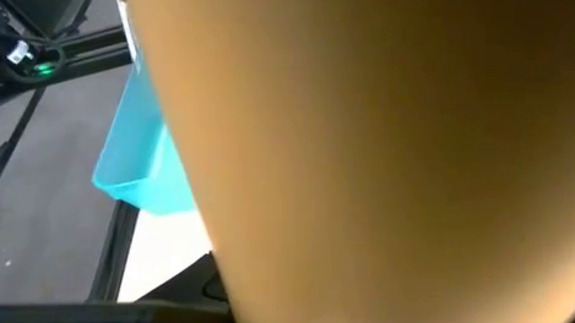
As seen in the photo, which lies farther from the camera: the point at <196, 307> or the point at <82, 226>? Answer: point at <82, 226>
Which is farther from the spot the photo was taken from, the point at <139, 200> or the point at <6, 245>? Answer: point at <6, 245>
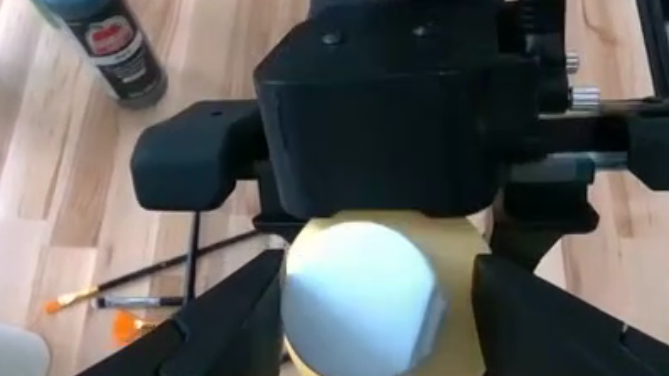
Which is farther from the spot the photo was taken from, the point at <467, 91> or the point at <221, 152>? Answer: point at <221, 152>
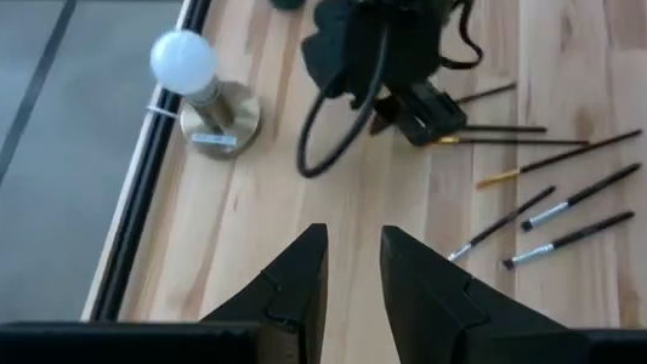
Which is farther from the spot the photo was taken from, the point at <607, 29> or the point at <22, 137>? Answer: point at <22, 137>
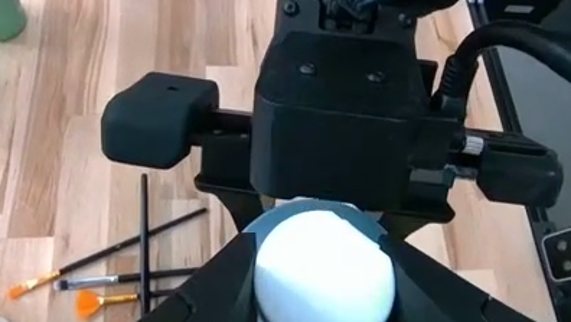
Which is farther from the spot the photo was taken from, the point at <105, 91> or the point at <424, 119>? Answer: point at <105, 91>
